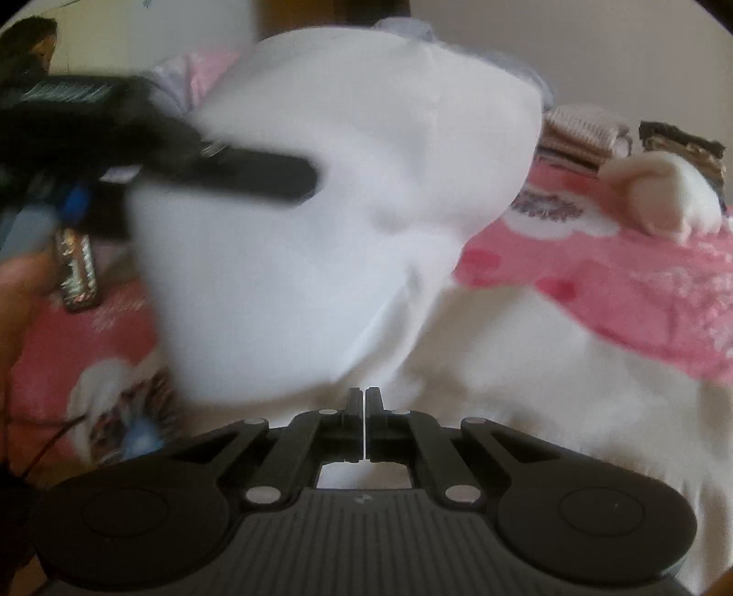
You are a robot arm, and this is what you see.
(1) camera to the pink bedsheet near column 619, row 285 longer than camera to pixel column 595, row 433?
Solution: Yes.
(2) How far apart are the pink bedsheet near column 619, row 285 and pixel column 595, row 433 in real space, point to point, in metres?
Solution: Roughly 0.232 m.
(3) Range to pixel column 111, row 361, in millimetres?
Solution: 260 mm, roughly.
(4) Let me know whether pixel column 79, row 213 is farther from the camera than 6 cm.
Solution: Yes.
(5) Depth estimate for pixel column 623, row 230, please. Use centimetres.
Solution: Somewhere near 38.5 cm.
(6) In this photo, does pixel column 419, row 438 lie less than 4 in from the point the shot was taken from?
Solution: Yes.
